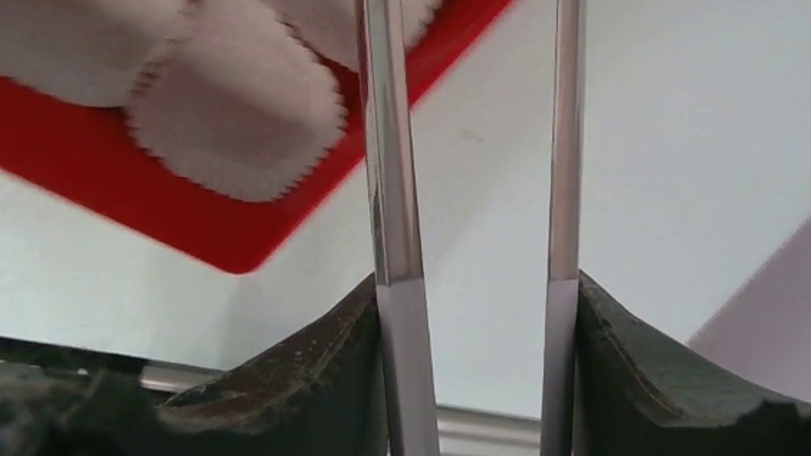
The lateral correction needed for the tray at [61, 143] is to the left.
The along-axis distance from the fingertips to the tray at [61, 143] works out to 7.5cm.
